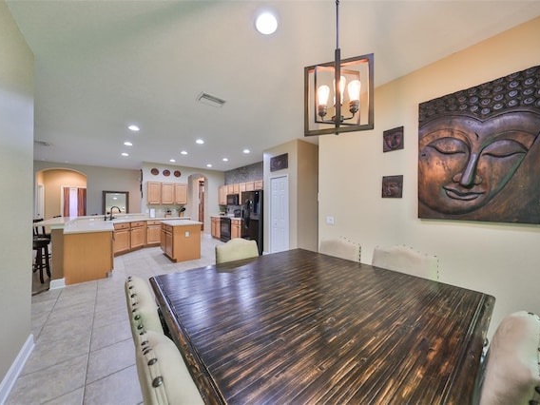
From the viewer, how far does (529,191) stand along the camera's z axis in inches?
59.6

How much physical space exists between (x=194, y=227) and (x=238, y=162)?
2.75m

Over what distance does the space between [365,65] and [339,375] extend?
261 centimetres

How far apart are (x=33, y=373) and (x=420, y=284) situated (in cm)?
287

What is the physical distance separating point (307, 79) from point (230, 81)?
1.21m

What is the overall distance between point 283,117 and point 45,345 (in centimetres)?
374

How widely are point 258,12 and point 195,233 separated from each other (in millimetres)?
4081

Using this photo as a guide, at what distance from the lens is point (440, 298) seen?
44.9 inches

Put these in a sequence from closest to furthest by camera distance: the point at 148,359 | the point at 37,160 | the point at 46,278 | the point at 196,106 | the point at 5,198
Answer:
1. the point at 148,359
2. the point at 5,198
3. the point at 196,106
4. the point at 46,278
5. the point at 37,160

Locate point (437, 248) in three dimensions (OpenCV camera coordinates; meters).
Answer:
(1.66, 0.46, 2.00)

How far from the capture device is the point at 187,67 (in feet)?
6.71

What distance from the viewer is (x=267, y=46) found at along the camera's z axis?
1.78 metres

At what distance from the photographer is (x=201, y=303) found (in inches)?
41.4

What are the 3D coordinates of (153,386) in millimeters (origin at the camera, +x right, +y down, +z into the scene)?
(-255, 402, 437)

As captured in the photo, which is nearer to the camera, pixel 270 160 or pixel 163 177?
pixel 270 160

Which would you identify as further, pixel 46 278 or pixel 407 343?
pixel 46 278

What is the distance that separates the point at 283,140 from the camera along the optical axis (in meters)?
4.32

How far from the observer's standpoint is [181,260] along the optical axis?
4332 millimetres

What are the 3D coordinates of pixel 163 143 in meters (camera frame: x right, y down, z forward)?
(-2.39, -1.33, 4.45)

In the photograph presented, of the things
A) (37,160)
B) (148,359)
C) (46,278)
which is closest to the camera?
(148,359)

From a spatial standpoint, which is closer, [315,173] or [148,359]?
[148,359]

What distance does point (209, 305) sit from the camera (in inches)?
40.6

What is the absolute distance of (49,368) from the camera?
1547mm
